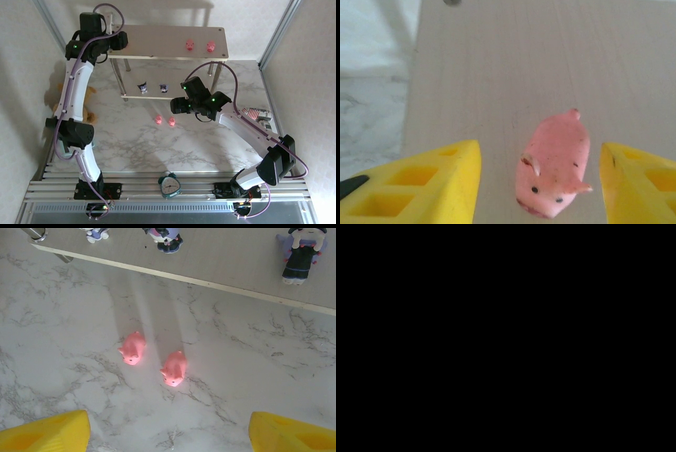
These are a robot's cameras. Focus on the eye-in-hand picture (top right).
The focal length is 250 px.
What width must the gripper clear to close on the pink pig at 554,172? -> That'd be about 1.3 inches.
